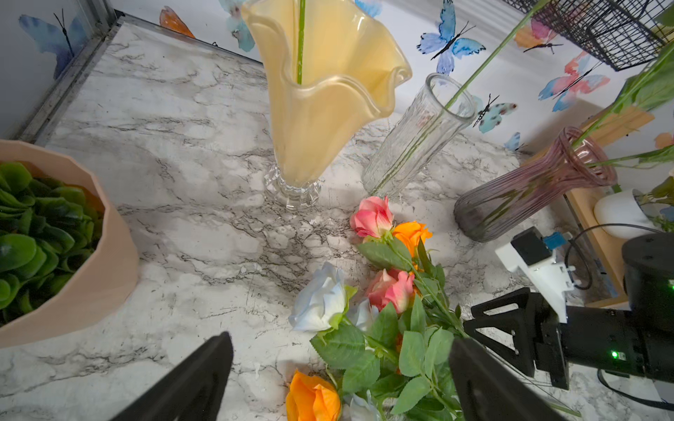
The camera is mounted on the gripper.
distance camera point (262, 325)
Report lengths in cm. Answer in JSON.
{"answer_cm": 29.0}
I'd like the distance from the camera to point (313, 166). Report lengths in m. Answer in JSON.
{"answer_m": 0.282}
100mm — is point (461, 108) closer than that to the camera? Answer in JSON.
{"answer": false}
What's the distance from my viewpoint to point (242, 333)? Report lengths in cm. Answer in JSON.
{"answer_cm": 28.0}
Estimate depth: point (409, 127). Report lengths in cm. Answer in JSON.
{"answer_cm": 32.6}
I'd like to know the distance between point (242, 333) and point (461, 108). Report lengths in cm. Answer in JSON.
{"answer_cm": 39.1}
